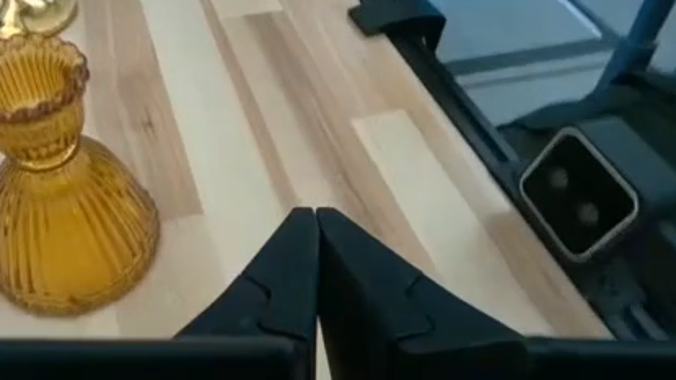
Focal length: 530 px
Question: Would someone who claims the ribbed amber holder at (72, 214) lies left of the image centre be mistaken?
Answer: no

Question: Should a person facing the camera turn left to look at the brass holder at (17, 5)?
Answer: no

